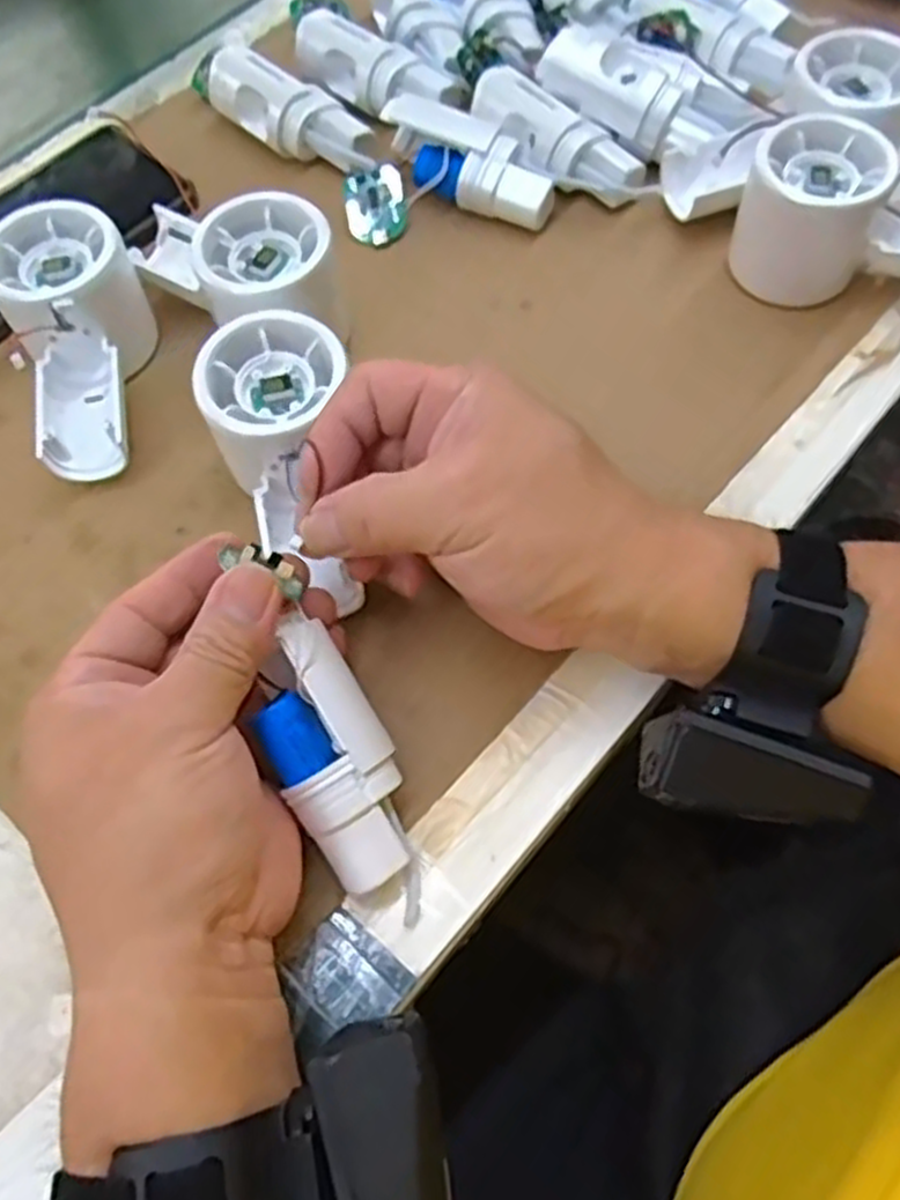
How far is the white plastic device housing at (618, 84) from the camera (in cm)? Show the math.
Opposite edges: (553, 38), (700, 143)
Physical span ≈ 8.7 cm
Span in the image = sqrt((700 - 553)^2 + (143 - 38)^2) = 181 px
Focal length ≈ 880 px
Depth = focal length * physical span / span in the image = 880 * 8.7 / 181 = 42.3 cm
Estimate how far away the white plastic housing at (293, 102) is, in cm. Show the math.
Opposite edges: (204, 57), (372, 168)
Physical span ≈ 10.4 cm
Span in the image = sqrt((372 - 204)^2 + (168 - 57)^2) = 201 px
Depth = focal length * physical span / span in the image = 880 * 10.4 / 201 = 45.5 cm
